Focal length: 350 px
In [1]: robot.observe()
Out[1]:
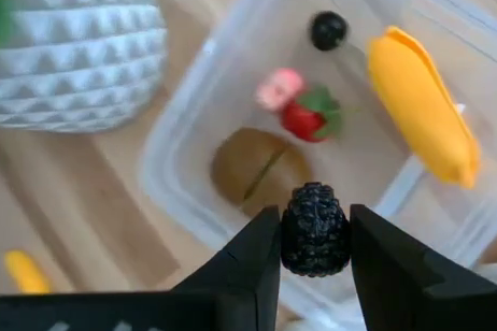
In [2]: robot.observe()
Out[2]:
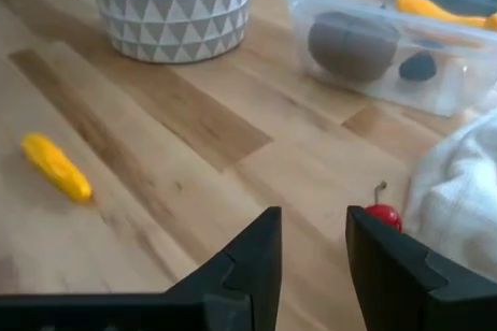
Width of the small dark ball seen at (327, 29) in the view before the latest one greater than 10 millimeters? Yes
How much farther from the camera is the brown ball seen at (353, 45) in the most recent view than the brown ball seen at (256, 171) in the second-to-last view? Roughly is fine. 36 millimeters
